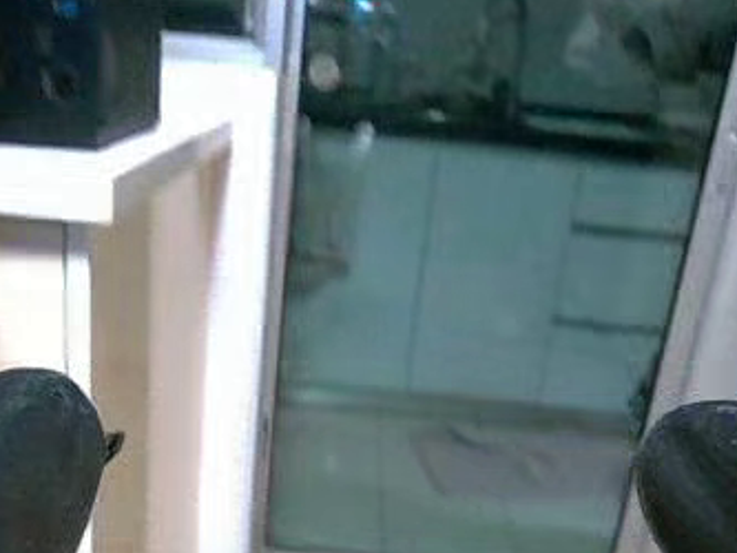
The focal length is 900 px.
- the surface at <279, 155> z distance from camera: 43.9 inches
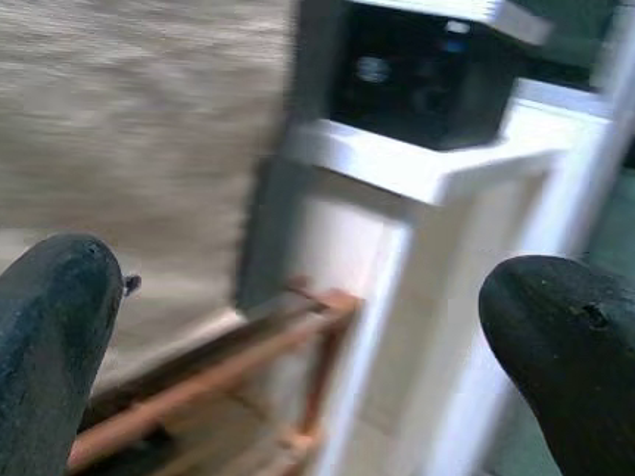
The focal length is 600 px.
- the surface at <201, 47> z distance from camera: 12.7 inches
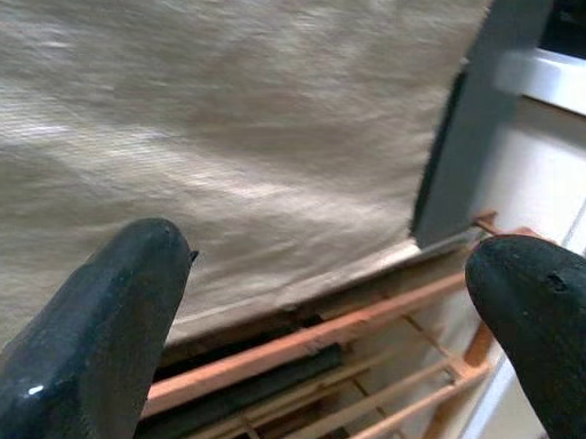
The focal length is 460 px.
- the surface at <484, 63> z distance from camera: 11.2 inches
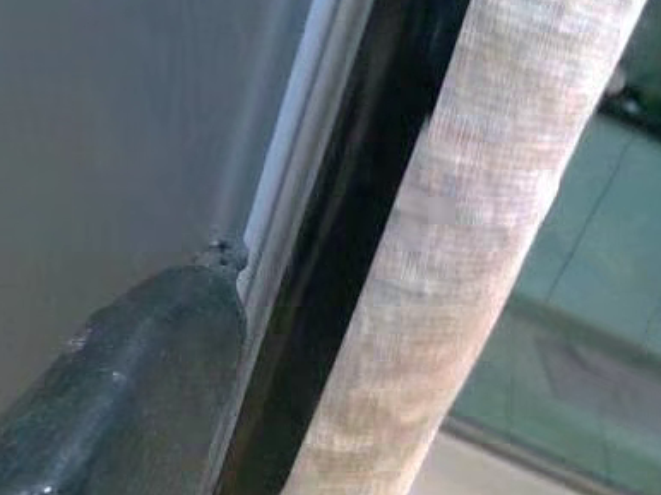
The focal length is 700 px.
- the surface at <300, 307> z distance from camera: 4.3 inches
